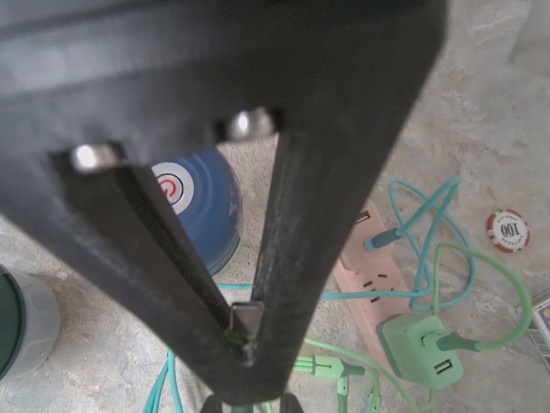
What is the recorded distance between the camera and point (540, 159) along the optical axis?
362 millimetres

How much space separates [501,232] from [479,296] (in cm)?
6.5

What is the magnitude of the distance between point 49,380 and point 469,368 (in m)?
0.358

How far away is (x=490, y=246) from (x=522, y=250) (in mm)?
32

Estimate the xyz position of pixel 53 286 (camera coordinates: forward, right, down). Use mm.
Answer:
(249, -192, 65)

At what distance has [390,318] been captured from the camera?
0.820ft

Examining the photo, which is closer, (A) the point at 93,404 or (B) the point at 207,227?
(B) the point at 207,227

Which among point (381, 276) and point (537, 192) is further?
point (537, 192)

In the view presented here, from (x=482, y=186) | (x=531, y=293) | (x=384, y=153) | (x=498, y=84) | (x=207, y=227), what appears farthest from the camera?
(x=498, y=84)

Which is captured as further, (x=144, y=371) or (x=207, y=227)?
(x=144, y=371)

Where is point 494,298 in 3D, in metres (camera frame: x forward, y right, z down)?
(0.307, 0.204, 0.082)

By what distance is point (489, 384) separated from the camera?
0.282m

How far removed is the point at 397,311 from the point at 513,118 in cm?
25.5

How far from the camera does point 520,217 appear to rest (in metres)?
0.336

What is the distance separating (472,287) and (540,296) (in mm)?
62

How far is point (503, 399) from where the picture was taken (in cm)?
28.0

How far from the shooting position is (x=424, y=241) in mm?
308

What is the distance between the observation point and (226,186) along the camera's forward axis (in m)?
0.182

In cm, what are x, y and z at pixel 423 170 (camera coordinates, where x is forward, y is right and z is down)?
(33.8, 15.1, -3.2)

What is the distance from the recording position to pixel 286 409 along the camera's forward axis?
82 millimetres

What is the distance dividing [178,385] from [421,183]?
291 mm

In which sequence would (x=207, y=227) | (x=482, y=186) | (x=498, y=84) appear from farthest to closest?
(x=498, y=84), (x=482, y=186), (x=207, y=227)

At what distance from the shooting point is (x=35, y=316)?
0.664 ft
